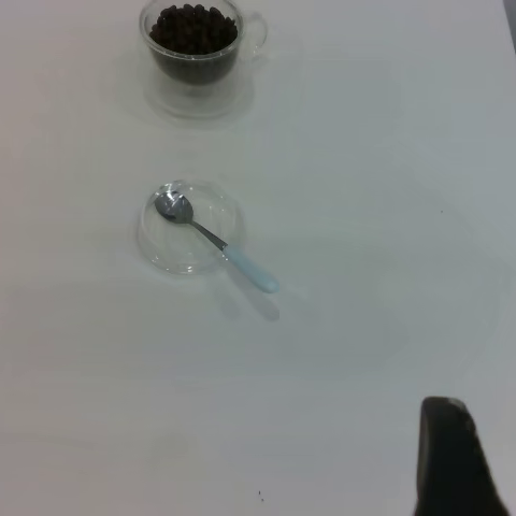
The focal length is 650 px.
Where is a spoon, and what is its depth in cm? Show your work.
Location: (174, 206)
Edge pixels: (159, 196), (279, 285)
Span in pixels = √((279 − 159)² + (285 − 196)²) = 149 px
Actual span ≈ 12.5 cm
Depth = focal length × actual span / span in pixels = 650 × 12.5 / 149 = 54.5 cm
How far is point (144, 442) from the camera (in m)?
0.45
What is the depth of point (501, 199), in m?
0.58
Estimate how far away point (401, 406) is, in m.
0.48
